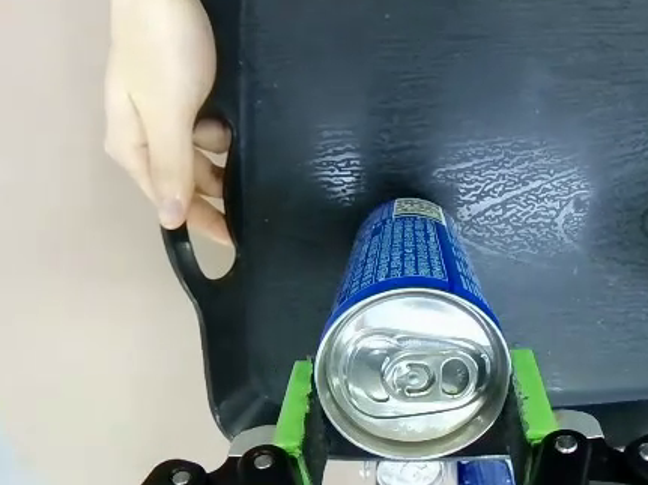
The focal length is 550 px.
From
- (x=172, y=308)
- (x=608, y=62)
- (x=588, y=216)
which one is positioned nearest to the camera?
(x=608, y=62)

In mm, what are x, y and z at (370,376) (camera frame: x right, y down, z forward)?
(12, 35, 138)

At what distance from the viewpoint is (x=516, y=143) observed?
0.852 feet

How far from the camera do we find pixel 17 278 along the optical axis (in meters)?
0.51

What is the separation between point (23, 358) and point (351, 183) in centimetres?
47.3

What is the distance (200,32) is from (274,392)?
0.20 m

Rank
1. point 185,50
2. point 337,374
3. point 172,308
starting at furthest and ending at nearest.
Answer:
point 172,308
point 185,50
point 337,374

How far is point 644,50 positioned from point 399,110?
136 millimetres

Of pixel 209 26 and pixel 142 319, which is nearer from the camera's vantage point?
pixel 209 26

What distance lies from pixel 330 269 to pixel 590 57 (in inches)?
6.94

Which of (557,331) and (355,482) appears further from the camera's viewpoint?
(355,482)

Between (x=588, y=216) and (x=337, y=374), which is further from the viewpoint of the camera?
(x=588, y=216)

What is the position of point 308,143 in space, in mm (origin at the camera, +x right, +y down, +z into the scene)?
(-8, -50, 274)

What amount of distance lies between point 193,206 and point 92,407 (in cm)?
40.0

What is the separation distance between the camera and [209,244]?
10.94 inches

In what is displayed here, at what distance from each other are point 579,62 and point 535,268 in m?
0.11

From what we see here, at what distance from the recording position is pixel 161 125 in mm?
230

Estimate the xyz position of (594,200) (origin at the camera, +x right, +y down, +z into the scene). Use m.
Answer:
(0.141, -0.022, 0.261)

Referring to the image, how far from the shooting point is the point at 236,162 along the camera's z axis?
0.28 metres

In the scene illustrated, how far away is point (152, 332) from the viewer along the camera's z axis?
512 mm

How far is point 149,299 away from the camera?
502mm

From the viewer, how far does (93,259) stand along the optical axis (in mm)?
496

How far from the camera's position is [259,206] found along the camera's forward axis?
0.938 feet
